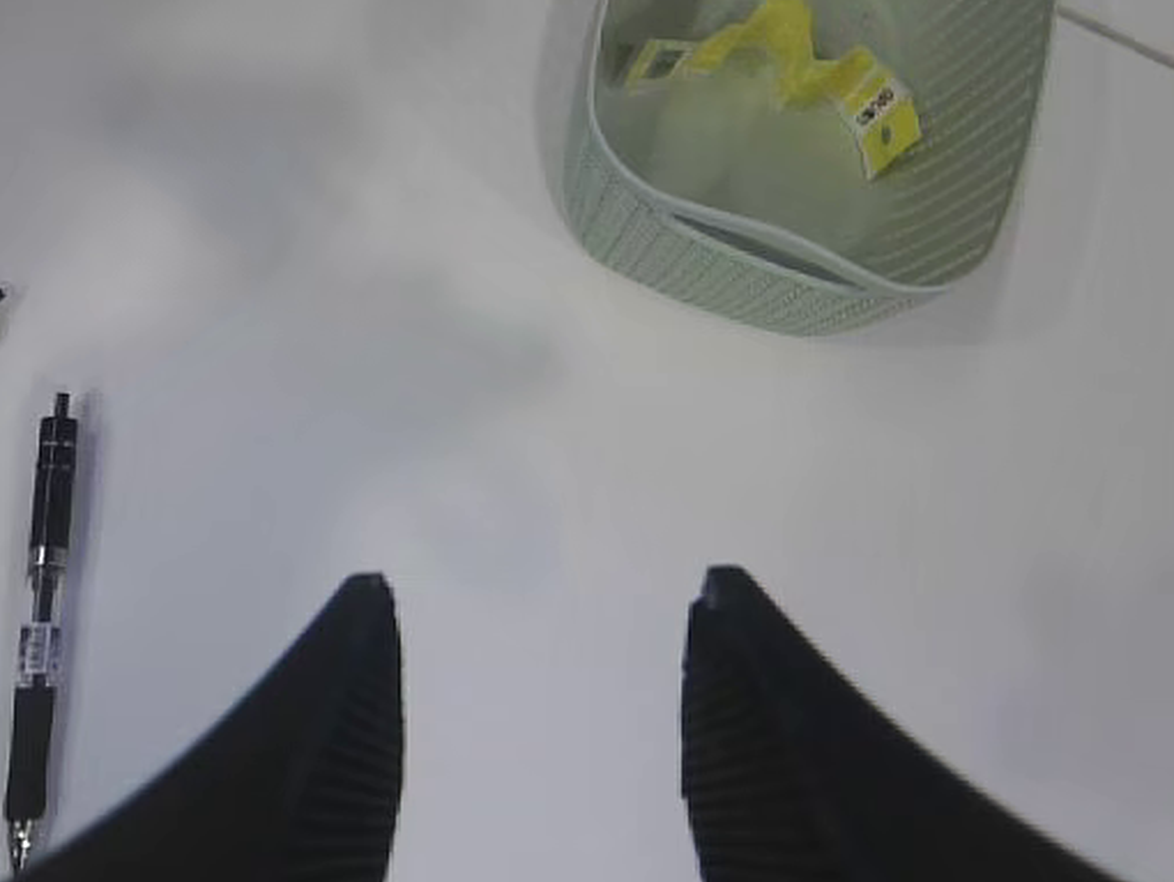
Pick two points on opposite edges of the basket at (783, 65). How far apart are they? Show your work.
Real size: about 16.8 cm
Edge pixels: (600, 22), (1032, 124)
Apparent size = sqrt((1032 - 600)^2 + (124 - 22)^2) = 444 px
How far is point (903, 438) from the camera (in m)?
0.446
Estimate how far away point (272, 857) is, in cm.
7.0
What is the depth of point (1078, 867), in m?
0.069
